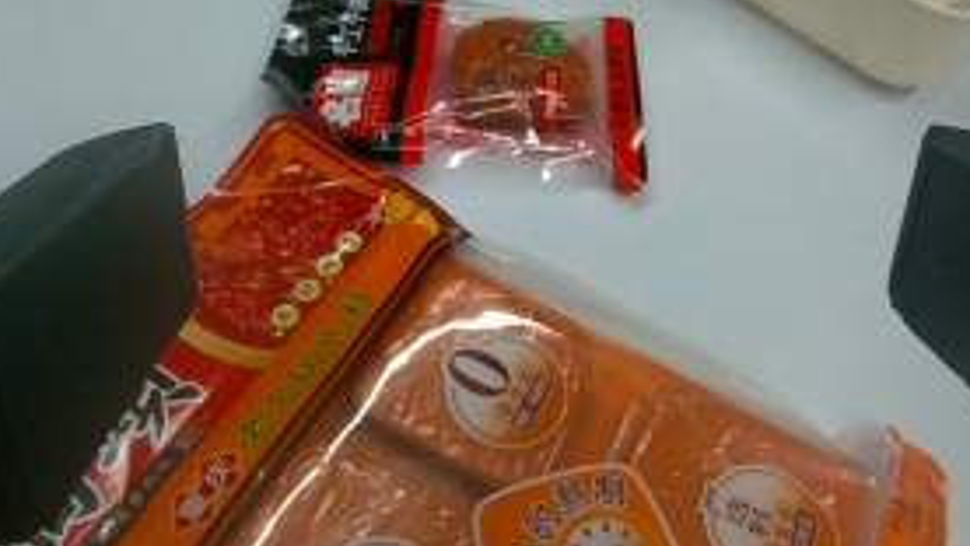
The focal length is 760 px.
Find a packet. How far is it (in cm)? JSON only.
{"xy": [428, 75], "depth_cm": 31.1}
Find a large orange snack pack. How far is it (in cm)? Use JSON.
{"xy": [463, 449], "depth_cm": 20.8}
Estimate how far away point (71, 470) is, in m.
0.065
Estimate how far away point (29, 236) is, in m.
0.062
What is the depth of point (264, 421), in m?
0.211
